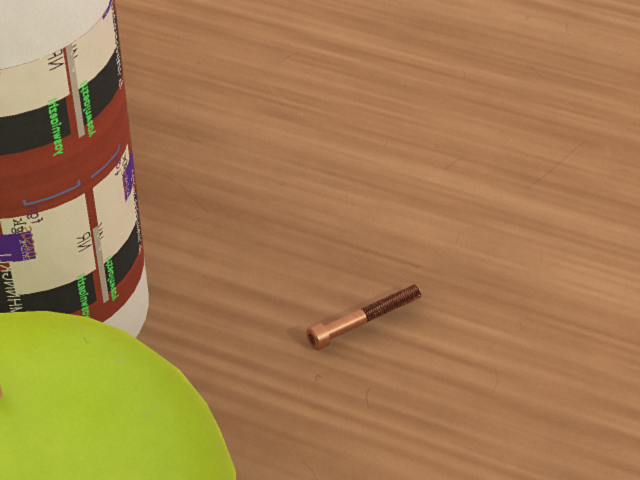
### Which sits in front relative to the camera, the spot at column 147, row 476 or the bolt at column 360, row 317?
the spot at column 147, row 476

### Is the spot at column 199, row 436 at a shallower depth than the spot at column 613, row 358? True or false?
true

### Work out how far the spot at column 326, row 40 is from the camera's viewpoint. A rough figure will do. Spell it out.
seventeen inches

